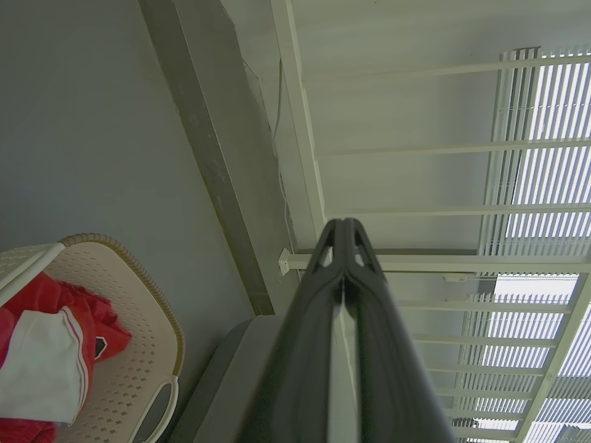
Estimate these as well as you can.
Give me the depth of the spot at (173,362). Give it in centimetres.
48.3cm
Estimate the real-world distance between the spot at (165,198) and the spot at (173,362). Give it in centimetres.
31.9cm
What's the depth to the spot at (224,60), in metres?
0.724m
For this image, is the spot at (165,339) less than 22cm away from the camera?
no
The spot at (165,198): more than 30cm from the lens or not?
yes
